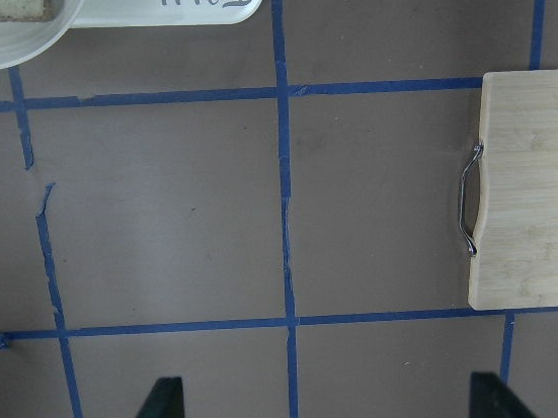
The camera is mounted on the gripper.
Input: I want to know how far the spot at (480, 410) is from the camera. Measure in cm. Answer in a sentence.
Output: The camera is 13.5 centimetres from the spot at (480, 410).
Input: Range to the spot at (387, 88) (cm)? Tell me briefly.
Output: Close to 44.2 centimetres.
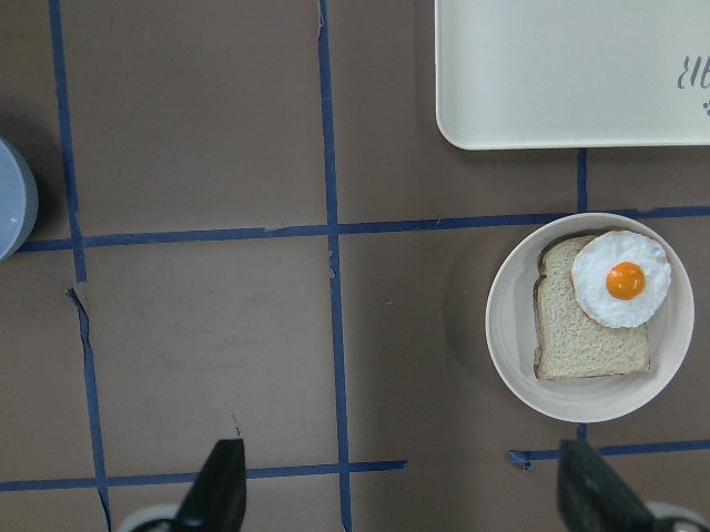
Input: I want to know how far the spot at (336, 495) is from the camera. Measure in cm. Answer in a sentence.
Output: The camera is 51.8 centimetres from the spot at (336, 495).
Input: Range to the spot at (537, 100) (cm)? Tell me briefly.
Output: Close to 48.1 centimetres.
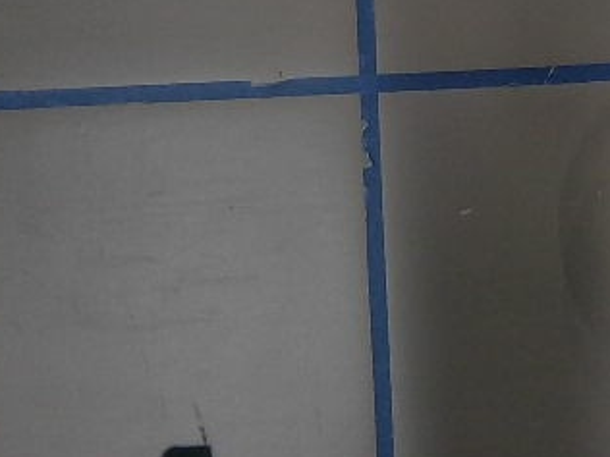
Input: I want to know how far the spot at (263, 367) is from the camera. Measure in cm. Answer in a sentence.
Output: The camera is 52.1 centimetres from the spot at (263, 367).
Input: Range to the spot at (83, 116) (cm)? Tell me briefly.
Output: Close to 50.2 centimetres.
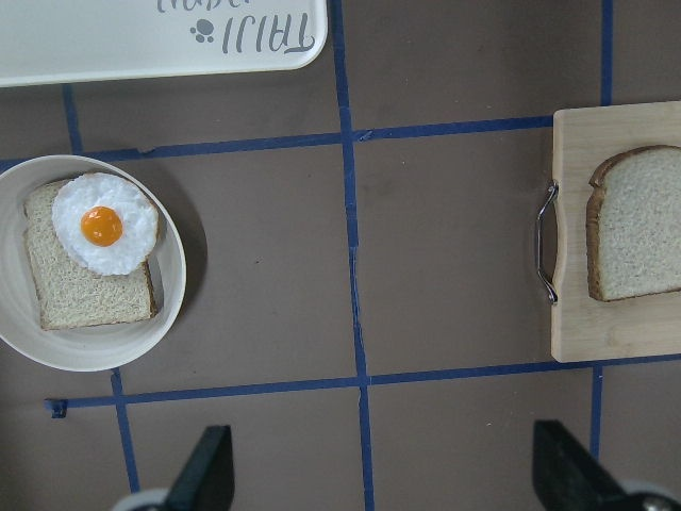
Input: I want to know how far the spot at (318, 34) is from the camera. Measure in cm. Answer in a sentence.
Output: The camera is 43.0 centimetres from the spot at (318, 34).
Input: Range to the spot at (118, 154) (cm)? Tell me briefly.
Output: Close to 45.1 centimetres.
